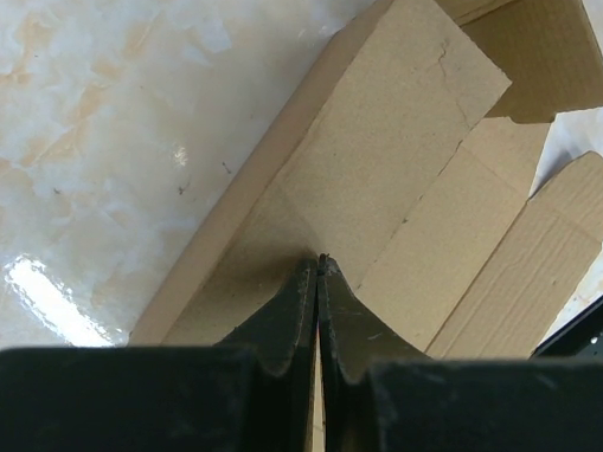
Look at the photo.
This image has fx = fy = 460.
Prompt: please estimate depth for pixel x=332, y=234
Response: About 14.7 cm.

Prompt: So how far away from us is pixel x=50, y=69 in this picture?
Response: About 19.8 cm.

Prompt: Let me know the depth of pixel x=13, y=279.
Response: About 21.2 cm.

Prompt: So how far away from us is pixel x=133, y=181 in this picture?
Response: About 21.4 cm.

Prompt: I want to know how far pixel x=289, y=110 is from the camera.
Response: About 19.4 cm.

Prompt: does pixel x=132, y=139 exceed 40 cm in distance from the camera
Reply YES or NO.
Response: NO.

